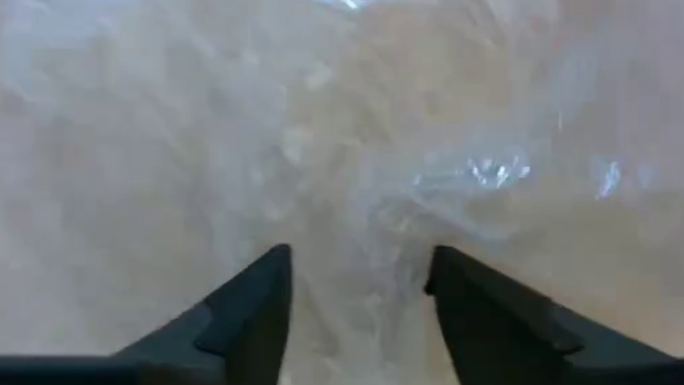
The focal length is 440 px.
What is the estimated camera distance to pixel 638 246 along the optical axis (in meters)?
0.105

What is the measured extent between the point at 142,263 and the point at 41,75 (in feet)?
0.224

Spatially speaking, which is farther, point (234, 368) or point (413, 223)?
point (413, 223)

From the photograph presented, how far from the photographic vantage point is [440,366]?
0.110 m

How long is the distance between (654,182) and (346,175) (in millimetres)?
75

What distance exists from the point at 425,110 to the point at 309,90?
0.105ft

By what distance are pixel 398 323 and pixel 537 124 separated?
6.2 centimetres

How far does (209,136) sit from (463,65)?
0.237ft

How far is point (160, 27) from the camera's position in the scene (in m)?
0.129

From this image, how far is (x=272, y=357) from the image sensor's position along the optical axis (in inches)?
3.27

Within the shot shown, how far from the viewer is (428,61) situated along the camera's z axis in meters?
0.118

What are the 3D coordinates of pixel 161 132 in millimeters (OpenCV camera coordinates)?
(-52, -17, 125)

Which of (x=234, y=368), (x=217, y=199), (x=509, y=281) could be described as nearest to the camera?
(x=234, y=368)

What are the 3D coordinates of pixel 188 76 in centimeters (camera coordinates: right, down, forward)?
(-4.4, -3.3, 12.6)

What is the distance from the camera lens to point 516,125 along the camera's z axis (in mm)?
112

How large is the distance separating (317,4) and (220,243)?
7.2cm

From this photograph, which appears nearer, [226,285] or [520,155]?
[226,285]

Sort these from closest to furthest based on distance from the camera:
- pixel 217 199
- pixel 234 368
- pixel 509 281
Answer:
pixel 234 368, pixel 509 281, pixel 217 199

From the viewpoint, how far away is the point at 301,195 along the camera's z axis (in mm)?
117

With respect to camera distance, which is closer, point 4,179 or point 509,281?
point 509,281

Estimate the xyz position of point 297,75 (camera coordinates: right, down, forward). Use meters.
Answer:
(-0.012, -0.032, 0.121)

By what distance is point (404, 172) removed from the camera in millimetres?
113

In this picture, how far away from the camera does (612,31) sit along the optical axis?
0.111m
